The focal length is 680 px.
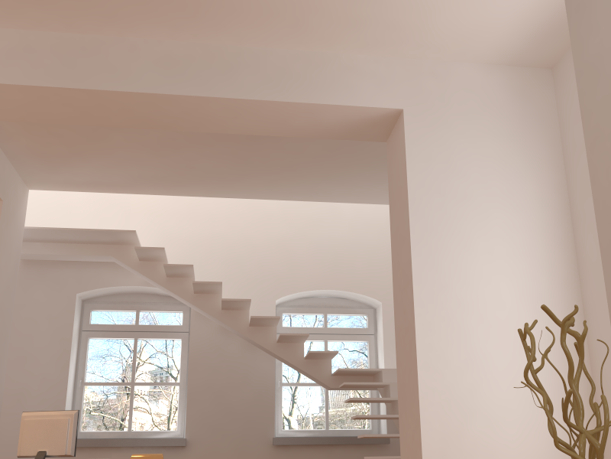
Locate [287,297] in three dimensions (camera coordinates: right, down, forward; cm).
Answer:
(-22, 83, 824)

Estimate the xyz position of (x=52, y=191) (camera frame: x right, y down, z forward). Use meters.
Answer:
(-3.03, -0.45, 8.24)

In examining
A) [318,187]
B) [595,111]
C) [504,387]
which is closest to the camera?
[595,111]

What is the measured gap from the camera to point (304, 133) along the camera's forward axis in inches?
195

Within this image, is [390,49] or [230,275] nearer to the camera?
[390,49]

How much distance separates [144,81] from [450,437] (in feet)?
9.61

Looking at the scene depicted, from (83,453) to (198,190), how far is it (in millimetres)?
3115

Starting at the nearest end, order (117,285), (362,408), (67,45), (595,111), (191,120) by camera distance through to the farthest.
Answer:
1. (595,111)
2. (67,45)
3. (191,120)
4. (117,285)
5. (362,408)

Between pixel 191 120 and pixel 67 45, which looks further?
pixel 191 120

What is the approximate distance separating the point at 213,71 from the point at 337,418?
657cm

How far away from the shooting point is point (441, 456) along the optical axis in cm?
387

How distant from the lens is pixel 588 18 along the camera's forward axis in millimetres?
2228

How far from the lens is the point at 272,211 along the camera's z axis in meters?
8.49

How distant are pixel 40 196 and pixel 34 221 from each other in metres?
0.32

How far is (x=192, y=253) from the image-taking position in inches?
322

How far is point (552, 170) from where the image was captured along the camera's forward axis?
4.59 meters

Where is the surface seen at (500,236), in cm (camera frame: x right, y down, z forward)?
(127, 5, 438)

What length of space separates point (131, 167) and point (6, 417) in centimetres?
317

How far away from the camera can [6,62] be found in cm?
437

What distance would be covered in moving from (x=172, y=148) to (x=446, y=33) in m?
2.69

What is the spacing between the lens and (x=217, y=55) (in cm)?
457

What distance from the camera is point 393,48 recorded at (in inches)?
183
